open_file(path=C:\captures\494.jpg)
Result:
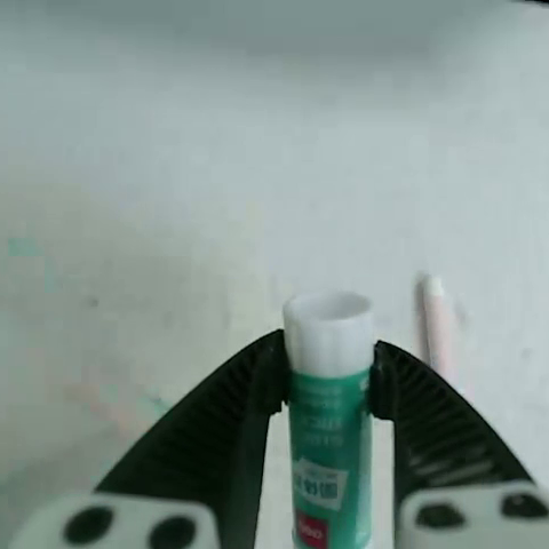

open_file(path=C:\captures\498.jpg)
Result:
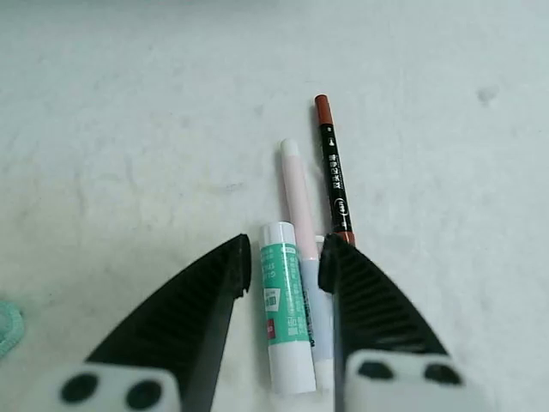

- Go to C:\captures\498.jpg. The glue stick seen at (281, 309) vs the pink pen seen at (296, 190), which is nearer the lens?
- The glue stick is nearer the lens.
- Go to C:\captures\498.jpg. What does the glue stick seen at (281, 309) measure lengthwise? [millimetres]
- Roughly 96 millimeters at its longest.
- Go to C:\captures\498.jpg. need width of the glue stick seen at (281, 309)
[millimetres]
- Best guess: 22 millimeters.
